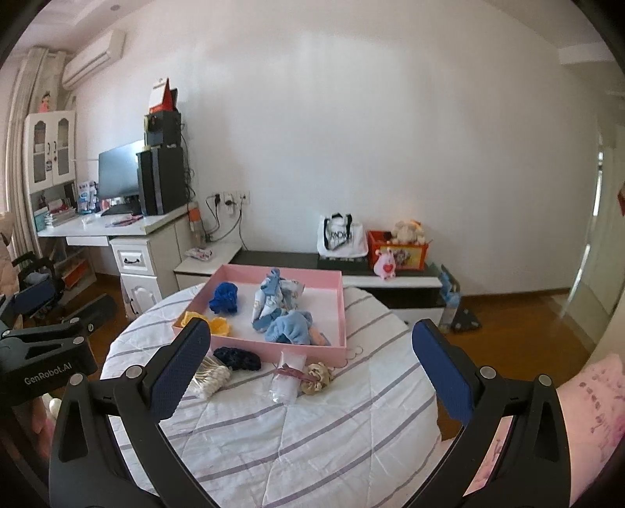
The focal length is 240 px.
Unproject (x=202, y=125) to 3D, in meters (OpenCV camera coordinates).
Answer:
(-0.708, -0.841, 1.322)

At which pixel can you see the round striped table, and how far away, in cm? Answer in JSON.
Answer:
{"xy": [313, 430], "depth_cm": 25.1}

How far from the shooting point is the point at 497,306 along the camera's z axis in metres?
1.673

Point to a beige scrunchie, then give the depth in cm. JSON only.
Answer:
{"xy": [318, 377], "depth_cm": 31.3}

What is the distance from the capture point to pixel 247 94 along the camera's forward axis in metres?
1.246

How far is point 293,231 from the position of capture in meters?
1.569

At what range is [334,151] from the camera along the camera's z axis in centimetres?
136.9

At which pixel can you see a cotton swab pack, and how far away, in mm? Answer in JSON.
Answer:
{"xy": [211, 381], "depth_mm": 291}

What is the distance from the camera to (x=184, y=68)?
1.158 m

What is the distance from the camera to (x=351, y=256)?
1.416 metres

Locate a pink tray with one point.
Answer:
(336, 344)

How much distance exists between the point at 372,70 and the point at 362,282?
1304 millimetres

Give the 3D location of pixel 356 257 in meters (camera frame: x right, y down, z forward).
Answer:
(0.274, 0.026, 1.415)

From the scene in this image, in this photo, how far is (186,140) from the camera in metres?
1.359

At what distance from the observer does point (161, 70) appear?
1150mm

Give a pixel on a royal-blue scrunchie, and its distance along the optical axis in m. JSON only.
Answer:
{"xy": [225, 297], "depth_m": 0.464}

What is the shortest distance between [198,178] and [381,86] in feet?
4.384

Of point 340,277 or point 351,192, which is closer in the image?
point 340,277

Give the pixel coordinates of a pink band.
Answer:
(288,372)

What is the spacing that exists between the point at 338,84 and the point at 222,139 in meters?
0.807

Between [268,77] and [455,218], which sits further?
[455,218]

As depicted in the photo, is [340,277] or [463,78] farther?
[463,78]

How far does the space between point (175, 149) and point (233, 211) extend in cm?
57.7
